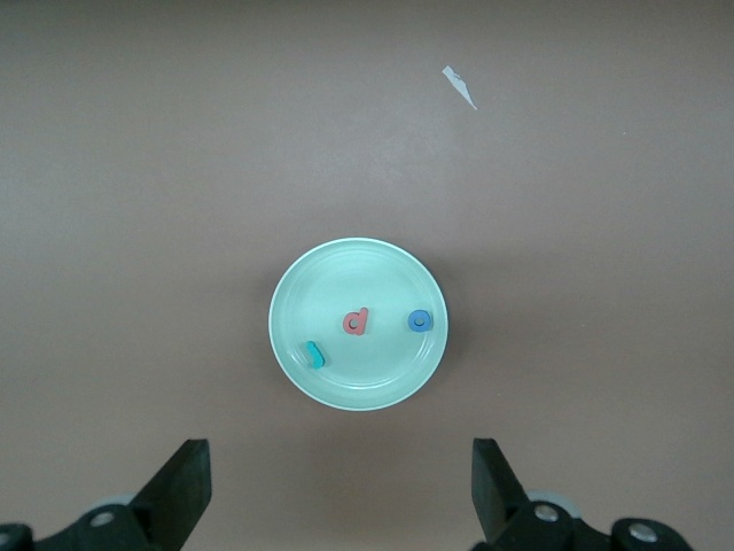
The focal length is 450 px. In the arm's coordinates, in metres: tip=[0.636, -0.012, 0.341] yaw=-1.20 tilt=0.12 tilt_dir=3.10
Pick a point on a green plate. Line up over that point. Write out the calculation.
Green plate: pixel (371, 370)
Where the gripper would land: (376, 275)
Gap right in the image ≈ -0.008 m
Gap up in the image ≈ -0.111 m
Image right, in the arm's axes = (cos(yaw), sin(yaw)) = (cos(-1.20), sin(-1.20)) = (0.362, -0.932)
Image up, in the arm's axes = (-sin(yaw), cos(yaw)) = (0.932, 0.362)
Move = gap right × image right + gap up × image up = -0.008 × (0.362, -0.932) + (-0.111) × (0.932, 0.362) = (-0.106, -0.033) m
New position = tip + move = (0.636, -0.012) + (-0.106, -0.033) = (0.530, -0.045) m
Distance to move = √((-0.106)² + (-0.033)²) = 0.111 m
Lined up before the move (within 0.02 m)? 0.111 ≥ 0.02, so no
